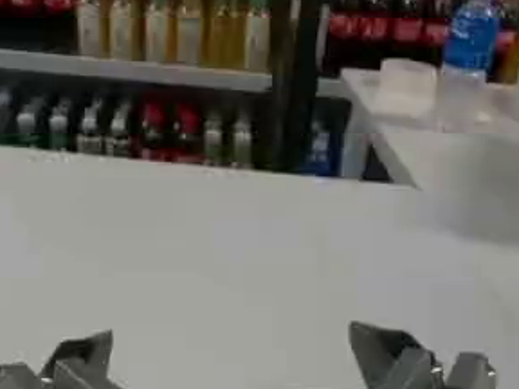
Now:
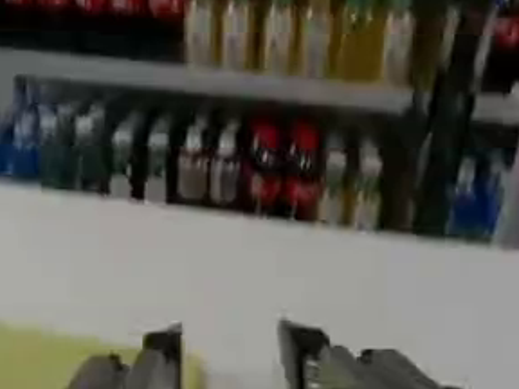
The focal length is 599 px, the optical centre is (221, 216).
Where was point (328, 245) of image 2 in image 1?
[153, 171]
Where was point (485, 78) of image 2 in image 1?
[324, 65]
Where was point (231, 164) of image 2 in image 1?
[123, 140]
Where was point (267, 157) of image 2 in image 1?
[154, 133]
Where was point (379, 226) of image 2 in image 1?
hidden
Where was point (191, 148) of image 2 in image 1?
[88, 126]
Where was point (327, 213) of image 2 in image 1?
hidden
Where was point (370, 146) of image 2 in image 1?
[241, 123]
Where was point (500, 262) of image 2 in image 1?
[268, 179]
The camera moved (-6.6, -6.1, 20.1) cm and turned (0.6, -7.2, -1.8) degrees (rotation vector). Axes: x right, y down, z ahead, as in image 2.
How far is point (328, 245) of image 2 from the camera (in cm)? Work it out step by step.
Match in image 1: (153, 171)
Lens distortion: small
Corrected for the turn = (153, 171) rotated by (-0.6, 7.2, 1.8) degrees = (230, 177)
Disparity in x = 230 − 328 = -98 px
Pixels from centre = 230 − 221 = 9 px
Depth = (focal length × move right − pixels from centre × move ahead) / disparity = (599 × (-6.6) − 9 × 20.1) / (-98) = (-3953.4 − 180.9) / (-98) = -4134.3 / (-98) = 42.2 cm
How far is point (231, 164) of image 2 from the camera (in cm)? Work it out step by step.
Match in image 1: (123, 140)
Lens distortion: small
Corrected for the turn = (123, 140) rotated by (-0.6, 7.2, 1.8) degrees = (201, 145)
Disparity in x = 201 − 231 = -30 px
Pixels from centre = 201 − 221 = -20 px
Depth = (focal length × move right − pixels from centre × move ahead) / disparity = (599 × (-6.6) − (-20) × 20.1) / (-30) = (-3953.4 − (-402)) / (-30) = -3551.4 / (-30) = 118.4 cm
